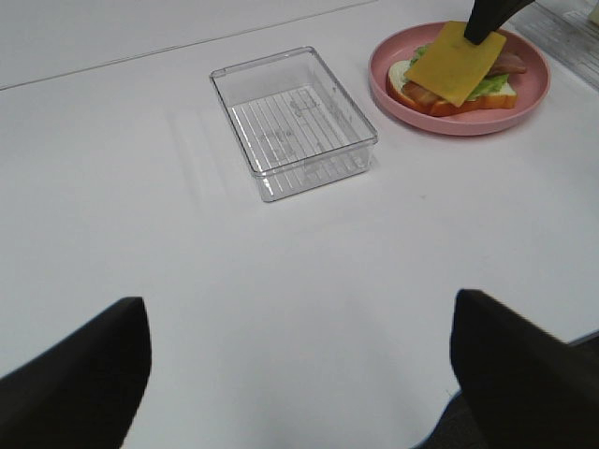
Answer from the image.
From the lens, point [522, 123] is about 0.53 m away.
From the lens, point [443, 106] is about 0.53 m away.
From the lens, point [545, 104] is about 0.55 m away.
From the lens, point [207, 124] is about 0.57 m away.
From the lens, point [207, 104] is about 0.59 m away.
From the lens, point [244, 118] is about 0.57 m away.
